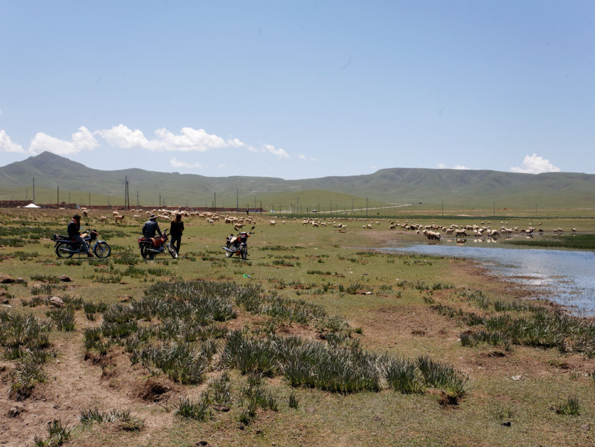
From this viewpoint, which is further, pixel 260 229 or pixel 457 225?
pixel 457 225

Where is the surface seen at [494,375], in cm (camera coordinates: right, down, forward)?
(350, 269, 779)

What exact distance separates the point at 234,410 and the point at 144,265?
1501 cm

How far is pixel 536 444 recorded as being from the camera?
17.1ft

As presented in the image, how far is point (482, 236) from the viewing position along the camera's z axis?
2133 inches

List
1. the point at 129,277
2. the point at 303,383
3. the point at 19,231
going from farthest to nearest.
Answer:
the point at 19,231 > the point at 129,277 > the point at 303,383

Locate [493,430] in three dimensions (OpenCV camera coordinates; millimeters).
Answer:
(2490, 2622, 5568)

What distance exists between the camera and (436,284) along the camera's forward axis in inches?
684

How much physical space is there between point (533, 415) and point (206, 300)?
7518 mm

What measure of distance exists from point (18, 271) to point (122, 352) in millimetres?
11350

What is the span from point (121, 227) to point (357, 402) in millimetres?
45161

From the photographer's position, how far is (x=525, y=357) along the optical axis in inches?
345

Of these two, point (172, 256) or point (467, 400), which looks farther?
point (172, 256)

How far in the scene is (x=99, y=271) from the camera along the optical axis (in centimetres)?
1719

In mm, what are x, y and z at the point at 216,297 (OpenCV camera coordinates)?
(-2145, 1961, 11510)

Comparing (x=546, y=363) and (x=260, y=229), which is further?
(x=260, y=229)

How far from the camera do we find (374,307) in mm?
13101

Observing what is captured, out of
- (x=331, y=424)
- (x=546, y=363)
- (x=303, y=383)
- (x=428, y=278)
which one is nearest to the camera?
(x=331, y=424)

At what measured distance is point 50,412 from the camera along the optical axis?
19.4ft

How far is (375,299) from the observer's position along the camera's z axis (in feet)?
46.4

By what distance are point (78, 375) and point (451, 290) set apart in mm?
13137

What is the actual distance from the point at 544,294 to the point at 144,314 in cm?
1457

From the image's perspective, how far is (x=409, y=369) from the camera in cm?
705
